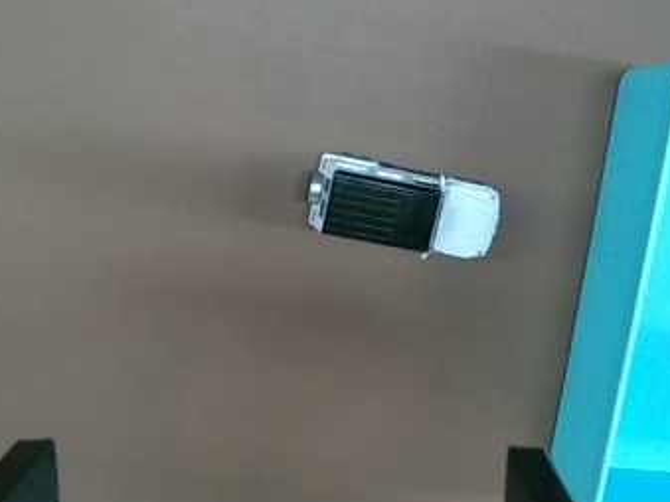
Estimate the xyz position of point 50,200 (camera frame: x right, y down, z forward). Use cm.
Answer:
(-19.3, -3.5, 51.8)

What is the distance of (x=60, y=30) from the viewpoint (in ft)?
1.607

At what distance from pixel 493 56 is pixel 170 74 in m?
0.218

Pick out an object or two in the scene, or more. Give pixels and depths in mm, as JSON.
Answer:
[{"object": "bin", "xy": [601, 325], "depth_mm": 513}]

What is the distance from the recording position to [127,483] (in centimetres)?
57.5

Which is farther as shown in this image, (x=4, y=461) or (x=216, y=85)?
(x=216, y=85)

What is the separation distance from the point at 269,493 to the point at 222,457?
0.045m

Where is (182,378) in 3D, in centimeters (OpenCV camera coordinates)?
(-10.9, 9.0, 55.7)

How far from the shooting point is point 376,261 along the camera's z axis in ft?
1.787

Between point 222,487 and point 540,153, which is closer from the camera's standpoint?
point 540,153

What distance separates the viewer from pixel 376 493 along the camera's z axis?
23.21 inches

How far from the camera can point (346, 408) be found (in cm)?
57.1

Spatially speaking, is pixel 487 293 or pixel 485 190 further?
pixel 487 293

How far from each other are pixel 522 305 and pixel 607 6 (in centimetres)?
21.7

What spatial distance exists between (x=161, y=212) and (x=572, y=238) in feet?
0.953

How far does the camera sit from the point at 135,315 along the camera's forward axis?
0.543 metres

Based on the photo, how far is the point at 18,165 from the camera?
0.511 metres

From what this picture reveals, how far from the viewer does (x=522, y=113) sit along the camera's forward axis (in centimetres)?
52.3
